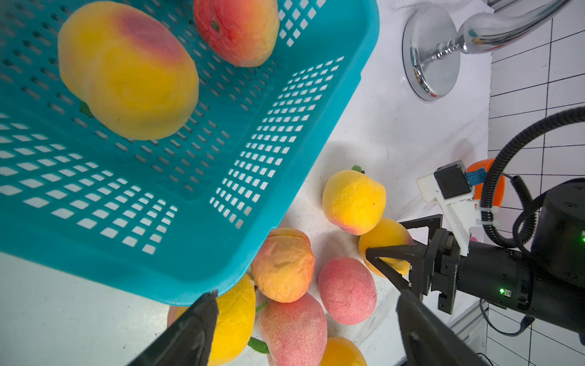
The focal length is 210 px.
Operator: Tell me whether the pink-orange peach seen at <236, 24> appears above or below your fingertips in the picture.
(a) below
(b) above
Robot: (b)
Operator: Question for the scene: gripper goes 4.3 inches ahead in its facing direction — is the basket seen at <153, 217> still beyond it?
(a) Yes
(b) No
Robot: (b)
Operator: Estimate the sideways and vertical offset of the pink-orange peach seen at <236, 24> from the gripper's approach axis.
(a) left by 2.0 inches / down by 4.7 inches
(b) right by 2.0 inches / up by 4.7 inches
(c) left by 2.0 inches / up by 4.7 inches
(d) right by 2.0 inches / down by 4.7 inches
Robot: (c)
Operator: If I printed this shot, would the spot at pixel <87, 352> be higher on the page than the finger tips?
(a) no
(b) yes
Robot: (a)
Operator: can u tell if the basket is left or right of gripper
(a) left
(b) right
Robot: (a)
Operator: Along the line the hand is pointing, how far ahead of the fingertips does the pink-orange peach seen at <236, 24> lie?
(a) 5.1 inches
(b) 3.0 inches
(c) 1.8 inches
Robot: (a)
